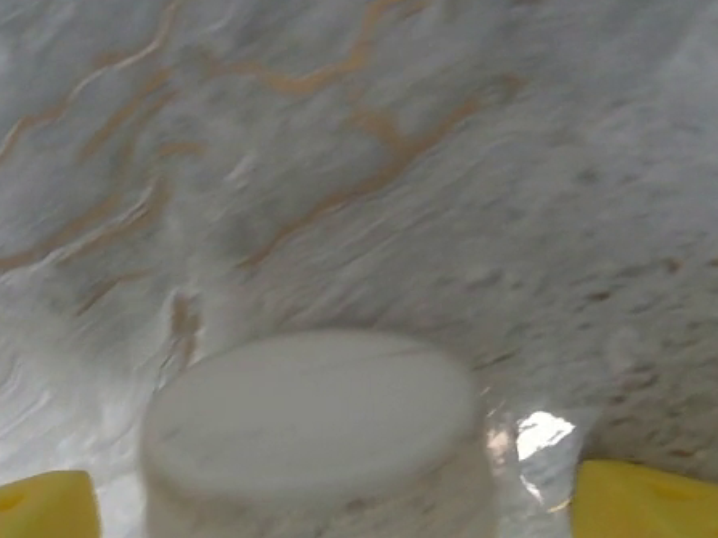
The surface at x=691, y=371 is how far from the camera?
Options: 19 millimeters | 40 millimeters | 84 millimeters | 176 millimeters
84 millimeters

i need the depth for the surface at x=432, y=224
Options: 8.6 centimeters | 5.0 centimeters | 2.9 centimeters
8.6 centimeters

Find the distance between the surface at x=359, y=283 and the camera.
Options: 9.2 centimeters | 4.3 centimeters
9.2 centimeters

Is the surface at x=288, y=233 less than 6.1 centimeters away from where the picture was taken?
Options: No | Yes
No

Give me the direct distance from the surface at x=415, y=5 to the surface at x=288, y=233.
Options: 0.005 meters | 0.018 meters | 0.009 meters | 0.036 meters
0.036 meters

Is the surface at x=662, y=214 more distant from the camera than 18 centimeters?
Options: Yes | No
No

